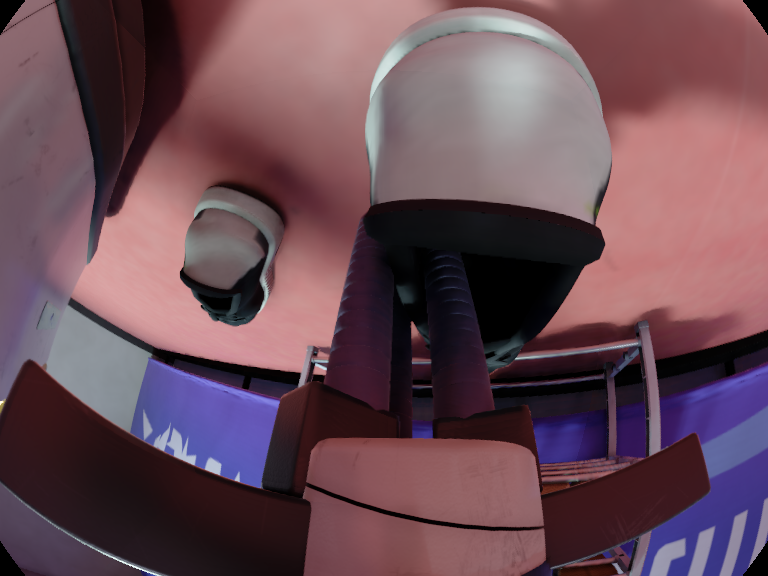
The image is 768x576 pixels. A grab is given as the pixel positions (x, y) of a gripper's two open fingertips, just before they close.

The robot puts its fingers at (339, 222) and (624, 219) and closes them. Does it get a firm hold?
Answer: No

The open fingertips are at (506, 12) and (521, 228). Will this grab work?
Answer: Yes

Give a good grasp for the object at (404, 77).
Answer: [[310, 152], [650, 172]]

